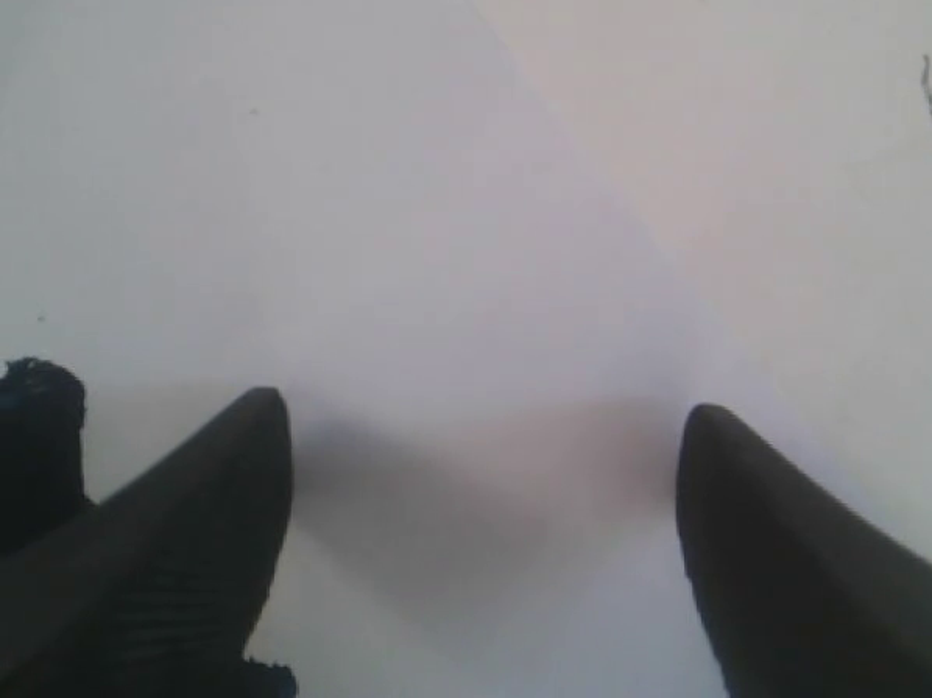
fingertip plane to the dark daub at [39, 418]: 0.008 m
the dark daub at [39, 418] side relative to gripper (left/right): left
required vertical end effector shift to the dark daub at [39, 418], wrist frame: up 0.010 m
